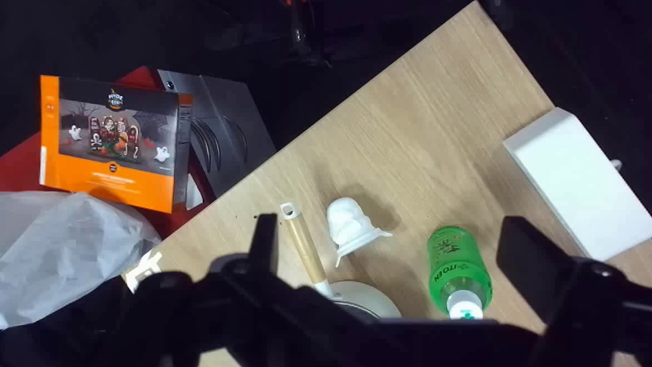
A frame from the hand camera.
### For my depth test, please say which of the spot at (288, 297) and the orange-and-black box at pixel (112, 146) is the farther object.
Looks like the orange-and-black box at pixel (112, 146).

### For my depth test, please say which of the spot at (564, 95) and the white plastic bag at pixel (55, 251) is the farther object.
Looks like the spot at (564, 95).

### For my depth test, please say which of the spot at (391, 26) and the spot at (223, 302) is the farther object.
Looks like the spot at (391, 26).

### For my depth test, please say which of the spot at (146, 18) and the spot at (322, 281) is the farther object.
Looks like the spot at (146, 18).

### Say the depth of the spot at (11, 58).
1605mm, roughly.

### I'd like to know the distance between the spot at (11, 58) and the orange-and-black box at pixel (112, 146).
Just about 1175mm.

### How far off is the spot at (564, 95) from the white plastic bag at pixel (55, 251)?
approx 1357mm

